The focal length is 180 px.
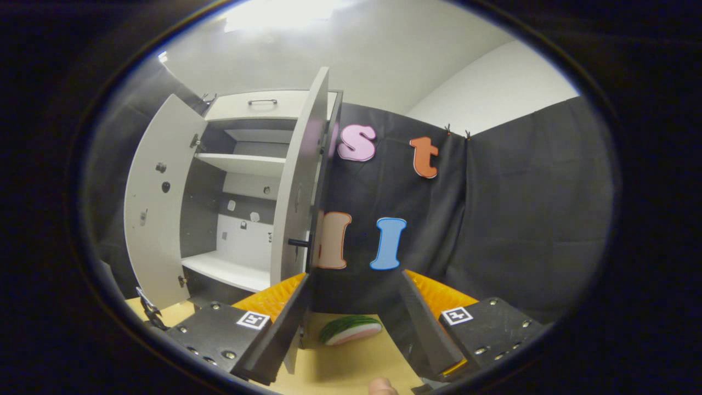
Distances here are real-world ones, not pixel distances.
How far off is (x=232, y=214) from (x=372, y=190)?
706 millimetres

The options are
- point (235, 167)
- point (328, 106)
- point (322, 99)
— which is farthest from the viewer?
point (235, 167)

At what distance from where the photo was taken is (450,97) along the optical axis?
1.123 meters

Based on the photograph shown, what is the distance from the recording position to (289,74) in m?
1.274

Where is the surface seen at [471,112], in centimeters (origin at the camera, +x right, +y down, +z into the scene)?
(85.9, -72.8, 90.4)

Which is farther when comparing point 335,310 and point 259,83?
point 259,83

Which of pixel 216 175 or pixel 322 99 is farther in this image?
pixel 216 175

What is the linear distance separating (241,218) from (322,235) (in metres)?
0.414

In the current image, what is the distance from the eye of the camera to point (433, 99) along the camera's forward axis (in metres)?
1.371

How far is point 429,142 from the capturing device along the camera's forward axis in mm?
885

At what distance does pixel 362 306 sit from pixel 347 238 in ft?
1.606

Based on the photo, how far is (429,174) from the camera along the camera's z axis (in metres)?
0.871

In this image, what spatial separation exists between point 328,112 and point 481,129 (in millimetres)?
990

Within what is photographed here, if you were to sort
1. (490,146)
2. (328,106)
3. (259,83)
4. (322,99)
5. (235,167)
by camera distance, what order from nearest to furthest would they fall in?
(322,99) → (328,106) → (235,167) → (490,146) → (259,83)

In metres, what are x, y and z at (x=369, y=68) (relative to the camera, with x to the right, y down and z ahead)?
(0.162, -1.454, 1.237)

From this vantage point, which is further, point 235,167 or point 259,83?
point 259,83

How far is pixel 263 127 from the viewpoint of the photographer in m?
0.540

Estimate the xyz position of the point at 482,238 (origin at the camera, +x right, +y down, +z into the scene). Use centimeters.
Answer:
(66.4, 21.3, 70.1)

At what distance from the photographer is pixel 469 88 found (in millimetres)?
890

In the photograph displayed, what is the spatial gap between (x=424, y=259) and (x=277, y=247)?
856 mm

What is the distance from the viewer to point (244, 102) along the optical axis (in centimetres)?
45.1

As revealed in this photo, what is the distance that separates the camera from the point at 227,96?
0.439 meters

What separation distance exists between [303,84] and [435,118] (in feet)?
4.585
